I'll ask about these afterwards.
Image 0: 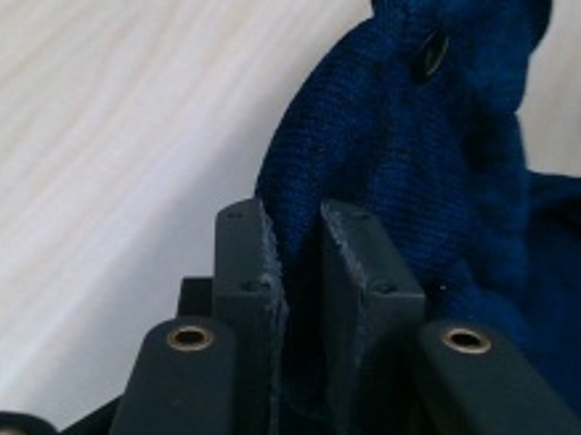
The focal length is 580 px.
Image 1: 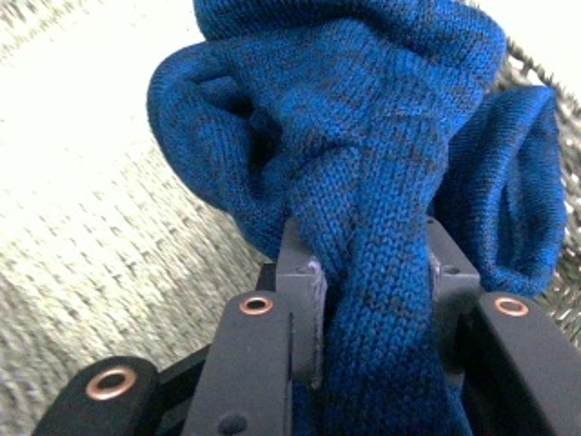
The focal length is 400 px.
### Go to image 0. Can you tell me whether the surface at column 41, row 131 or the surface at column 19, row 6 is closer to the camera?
surface at column 41, row 131

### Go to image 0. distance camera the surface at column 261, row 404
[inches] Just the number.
3.1

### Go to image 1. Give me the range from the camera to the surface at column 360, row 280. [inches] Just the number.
3.0

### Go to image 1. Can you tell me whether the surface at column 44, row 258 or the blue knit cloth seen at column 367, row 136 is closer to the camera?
blue knit cloth seen at column 367, row 136

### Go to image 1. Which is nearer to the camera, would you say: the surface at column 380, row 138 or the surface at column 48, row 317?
surface at column 380, row 138

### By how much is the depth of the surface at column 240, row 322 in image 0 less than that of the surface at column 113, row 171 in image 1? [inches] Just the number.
7.2

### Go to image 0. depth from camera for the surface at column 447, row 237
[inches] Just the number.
4.5

